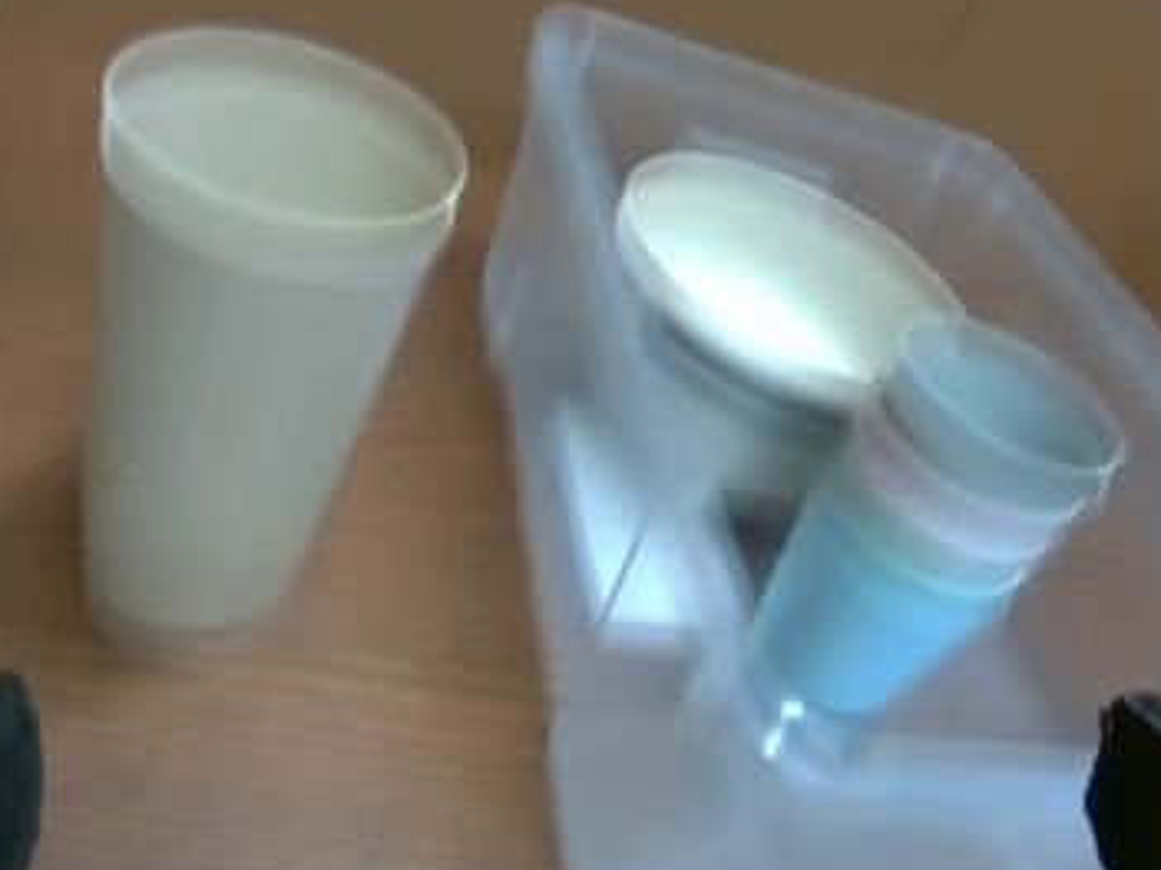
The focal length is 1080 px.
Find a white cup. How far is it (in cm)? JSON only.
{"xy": [286, 163], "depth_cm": 30.9}
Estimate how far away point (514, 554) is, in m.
0.422
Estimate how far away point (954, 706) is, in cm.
44.5
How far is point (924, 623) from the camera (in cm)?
35.5
